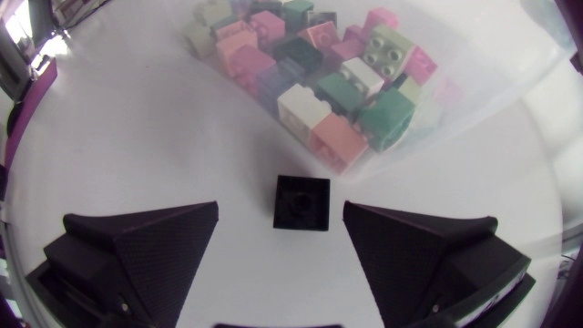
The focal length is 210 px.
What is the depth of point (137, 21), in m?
0.25
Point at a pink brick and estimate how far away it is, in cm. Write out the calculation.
Pixel: (339, 145)
Edge pixels: (318, 124), (355, 161)
Size in pixels = √((355 - 318)² + (161 - 124)²) = 52 px
True size ≈ 3.2 cm
Distance from the camera = focal length · true size / size in pixels = 210 · 3.2 / 52 = 12.9 cm
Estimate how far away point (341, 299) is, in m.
0.11
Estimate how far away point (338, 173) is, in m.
0.14
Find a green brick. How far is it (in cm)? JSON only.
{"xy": [337, 91], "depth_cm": 13.8}
